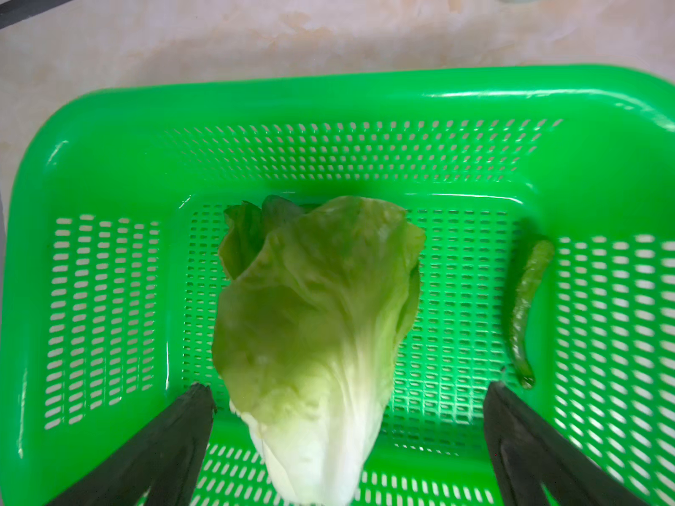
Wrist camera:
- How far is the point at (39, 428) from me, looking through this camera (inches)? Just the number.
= 7.4
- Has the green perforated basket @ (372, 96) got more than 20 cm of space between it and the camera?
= no
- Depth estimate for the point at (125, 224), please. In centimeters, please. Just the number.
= 22.3
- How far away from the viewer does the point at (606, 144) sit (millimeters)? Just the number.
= 137
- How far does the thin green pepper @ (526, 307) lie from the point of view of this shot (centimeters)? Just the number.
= 19.7
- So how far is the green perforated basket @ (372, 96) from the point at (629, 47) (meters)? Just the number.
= 0.214
